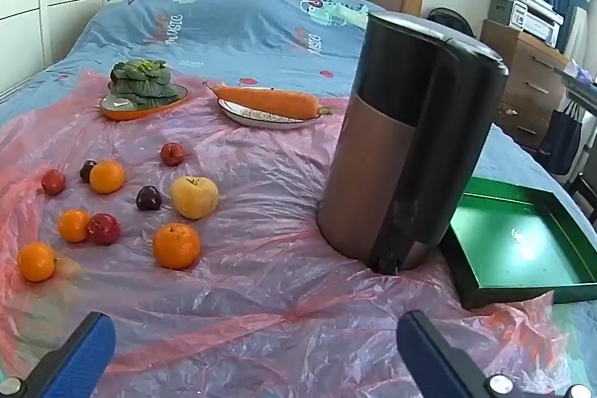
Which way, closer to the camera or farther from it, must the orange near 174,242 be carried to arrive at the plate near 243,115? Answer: Farther
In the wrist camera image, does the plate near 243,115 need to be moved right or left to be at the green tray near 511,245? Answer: Right
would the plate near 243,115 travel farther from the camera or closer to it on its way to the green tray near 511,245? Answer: Closer
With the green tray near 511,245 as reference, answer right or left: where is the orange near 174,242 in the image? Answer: Left
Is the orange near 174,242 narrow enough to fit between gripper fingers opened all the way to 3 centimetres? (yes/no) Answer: No
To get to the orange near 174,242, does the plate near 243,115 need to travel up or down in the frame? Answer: Down
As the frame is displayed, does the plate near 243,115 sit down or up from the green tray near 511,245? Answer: Up
